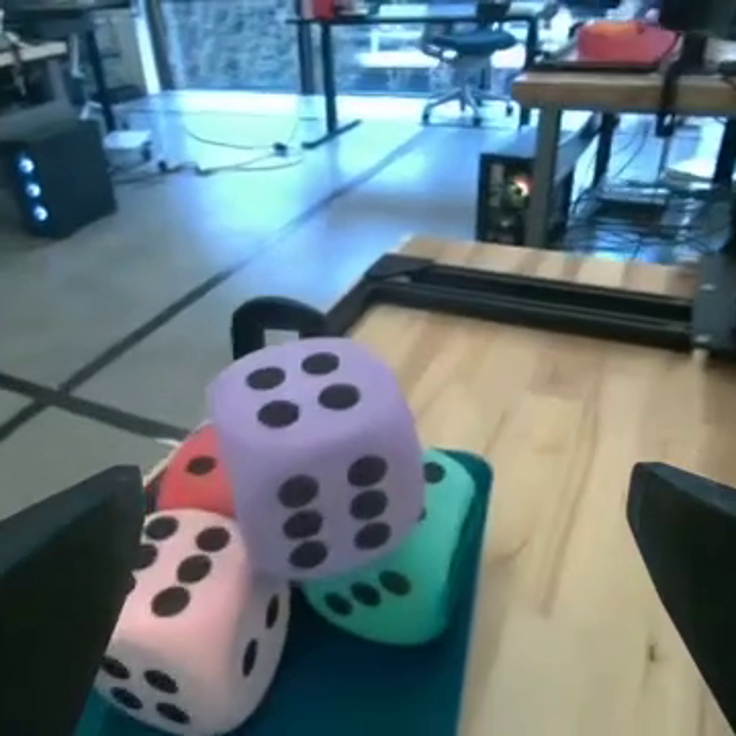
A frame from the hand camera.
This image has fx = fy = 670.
how far forward along the gripper's axis is the pink die at pixel [189, 612] relative to the finger tips
Answer:
135 millimeters in the pointing direction.
how far forward along the gripper's axis is the turquoise die at pixel [391, 583] relative to the finger tips
Answer:
171 millimeters in the pointing direction.
how far forward along the gripper's axis is the red die at pixel [195, 471] relative to the finger tips
Answer:
225 millimeters in the pointing direction.
how far forward along the gripper's axis is the purple die at pixel [315, 450] relative to the finger tips
Answer:
132 millimeters in the pointing direction.
Relative to the claw's center line in the wrist camera, how far up or down is the pink die at pixel [189, 612]?
Answer:
Estimate: 137 millimeters down.
